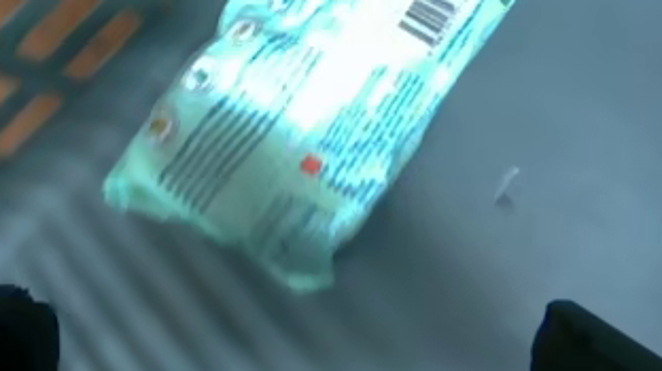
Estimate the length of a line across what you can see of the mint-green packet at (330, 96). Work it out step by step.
Physical span ≈ 7.1 cm
Edge pixels: (217, 27), (416, 149)
Span in the image = sqrt((416 - 217)^2 + (149 - 27)^2) = 233 px
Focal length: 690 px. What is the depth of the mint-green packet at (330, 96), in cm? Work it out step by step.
Distance = focal length * physical span / span in the image = 690 * 7.1 / 233 = 21.0 cm
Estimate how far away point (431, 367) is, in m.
0.21
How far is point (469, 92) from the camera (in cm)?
21.4
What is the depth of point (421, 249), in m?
0.21
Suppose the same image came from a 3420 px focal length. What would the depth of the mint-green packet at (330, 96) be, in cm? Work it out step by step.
Distance = focal length * physical span / span in the image = 3420 * 7.1 / 233 = 104.2 cm
